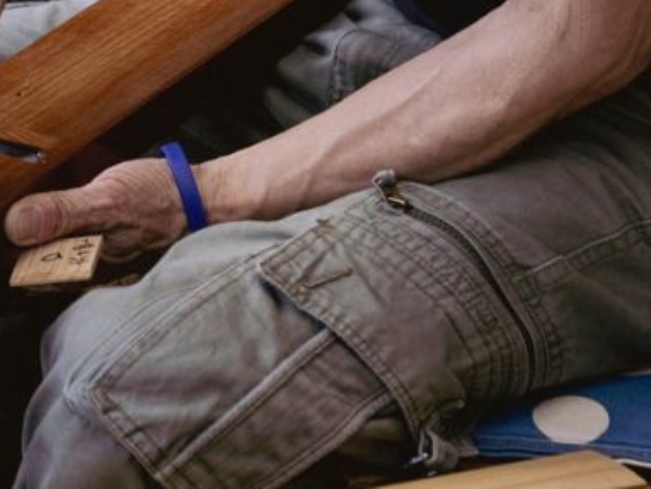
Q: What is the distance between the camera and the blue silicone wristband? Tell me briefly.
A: 1.55 metres.
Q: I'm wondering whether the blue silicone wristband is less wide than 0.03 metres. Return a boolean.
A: True
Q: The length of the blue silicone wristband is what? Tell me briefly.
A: 0.06 metres.
